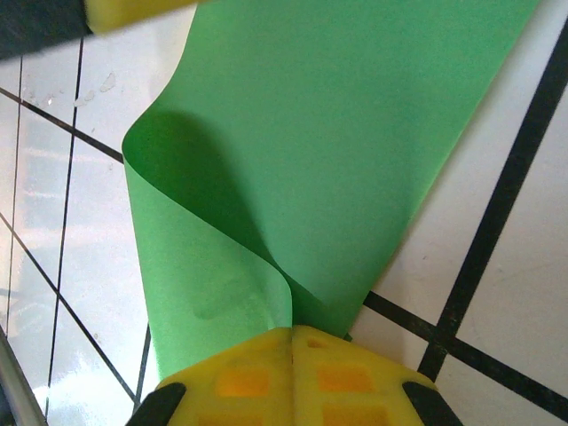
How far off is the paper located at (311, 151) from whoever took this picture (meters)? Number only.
0.088

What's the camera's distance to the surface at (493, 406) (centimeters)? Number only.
6.6

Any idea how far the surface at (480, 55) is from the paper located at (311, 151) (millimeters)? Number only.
40

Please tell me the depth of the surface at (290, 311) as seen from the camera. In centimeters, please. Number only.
9.0

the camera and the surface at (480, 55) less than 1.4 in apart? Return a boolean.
false

